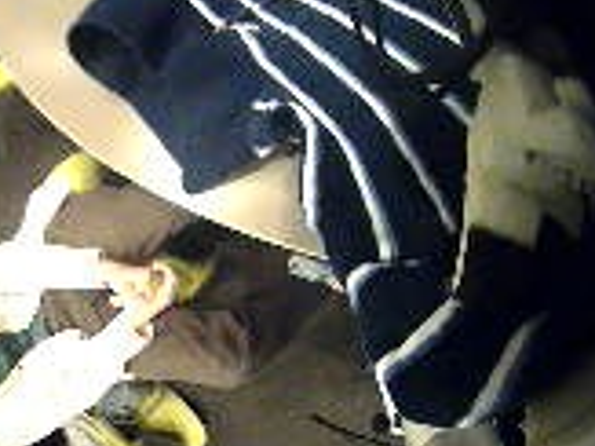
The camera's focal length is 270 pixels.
Q: camera to pixel (213, 400) distance pls
Answer in mm.
A: 1171
Q: distance camera pixel (93, 180)
Answer in mm.
A: 556
Q: What's the distance from my viewpoint to pixel (282, 418) (mm)?
A: 1187
Q: Along the viewing direction, how far away is pixel (334, 385) (mm)?
A: 1149
Q: Which is closer: pixel (63, 82), pixel (85, 243)?
A: pixel (63, 82)
Q: Report the depth value at pixel (23, 396). Answer in mm.
A: 289
